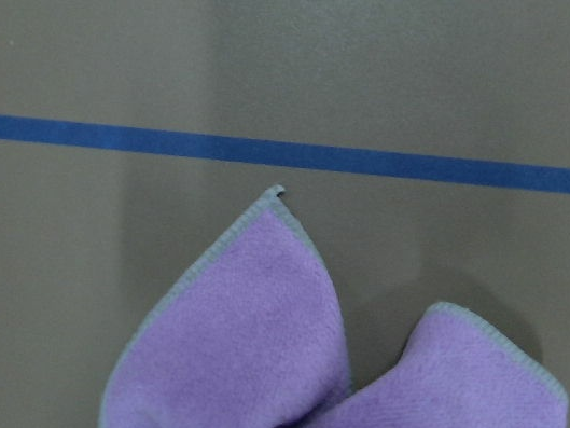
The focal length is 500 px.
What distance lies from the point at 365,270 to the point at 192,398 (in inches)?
3.35

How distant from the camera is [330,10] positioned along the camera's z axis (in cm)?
20.2

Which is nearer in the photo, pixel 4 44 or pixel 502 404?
pixel 502 404

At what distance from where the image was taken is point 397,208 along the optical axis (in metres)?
0.20

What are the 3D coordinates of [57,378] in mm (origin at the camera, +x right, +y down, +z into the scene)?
(-98, 71, 213)

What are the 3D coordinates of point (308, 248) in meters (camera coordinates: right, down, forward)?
(0.010, 0.014, 0.203)

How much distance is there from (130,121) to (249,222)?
65 mm

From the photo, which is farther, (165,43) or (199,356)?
(165,43)

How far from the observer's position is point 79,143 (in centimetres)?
20.8

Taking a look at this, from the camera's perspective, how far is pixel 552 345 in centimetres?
20.5

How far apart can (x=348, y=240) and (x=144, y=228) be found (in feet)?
0.28

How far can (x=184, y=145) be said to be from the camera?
207mm

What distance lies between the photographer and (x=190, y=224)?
0.683 ft

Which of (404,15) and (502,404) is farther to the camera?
(404,15)

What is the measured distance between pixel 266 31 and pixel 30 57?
9.9cm

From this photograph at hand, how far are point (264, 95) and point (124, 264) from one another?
9.2cm

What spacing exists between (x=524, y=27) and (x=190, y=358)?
0.18 m

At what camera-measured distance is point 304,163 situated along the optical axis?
20.5 cm

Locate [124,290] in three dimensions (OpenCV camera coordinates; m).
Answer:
(-0.068, 0.032, 0.211)

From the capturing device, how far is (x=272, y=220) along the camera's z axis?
20.4cm

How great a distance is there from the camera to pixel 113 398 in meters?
0.20
